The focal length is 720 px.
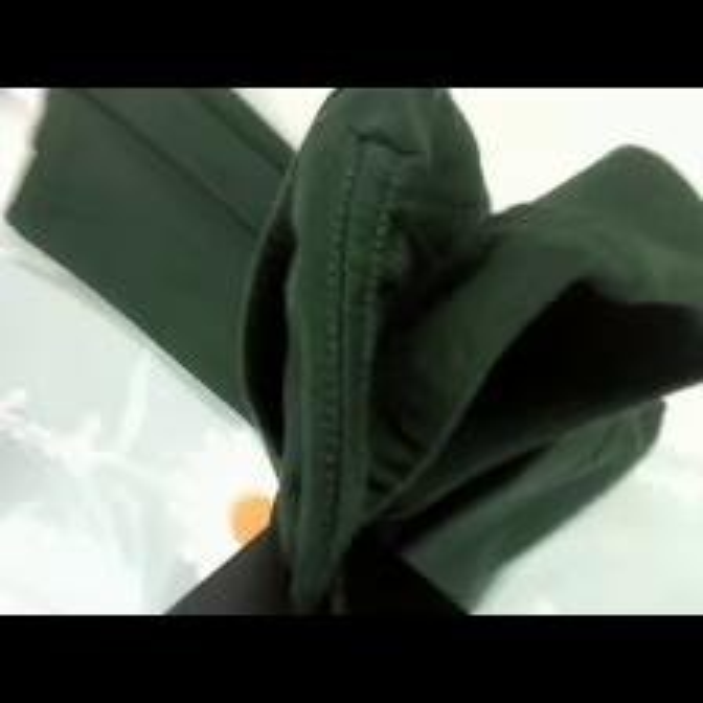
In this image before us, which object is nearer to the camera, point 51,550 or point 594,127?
point 594,127

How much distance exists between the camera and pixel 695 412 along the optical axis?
38.5 cm

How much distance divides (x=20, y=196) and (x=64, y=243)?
48 mm

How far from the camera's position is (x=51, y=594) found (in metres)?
0.555

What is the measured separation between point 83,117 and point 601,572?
440 millimetres

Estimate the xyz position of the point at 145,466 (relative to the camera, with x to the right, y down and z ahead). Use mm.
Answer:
(-113, 54, 510)

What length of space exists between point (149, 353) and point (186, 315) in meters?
0.040

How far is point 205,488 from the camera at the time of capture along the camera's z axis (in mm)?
494

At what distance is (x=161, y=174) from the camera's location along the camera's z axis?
0.479 m

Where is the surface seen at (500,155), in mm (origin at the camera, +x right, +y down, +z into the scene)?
(110, -133, 406)

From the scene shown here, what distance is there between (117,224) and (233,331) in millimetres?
112

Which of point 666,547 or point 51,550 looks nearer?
point 666,547

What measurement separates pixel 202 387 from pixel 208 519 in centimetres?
9.1

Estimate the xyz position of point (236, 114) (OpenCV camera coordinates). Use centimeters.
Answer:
(-4.3, -17.5, 45.7)

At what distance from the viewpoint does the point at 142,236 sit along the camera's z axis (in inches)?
19.25

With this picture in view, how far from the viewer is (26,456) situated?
0.548m

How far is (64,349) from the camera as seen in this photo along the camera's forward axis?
0.525 meters

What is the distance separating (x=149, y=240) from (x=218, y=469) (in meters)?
0.163

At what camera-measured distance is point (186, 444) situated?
497mm

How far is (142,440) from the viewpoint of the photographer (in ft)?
1.672
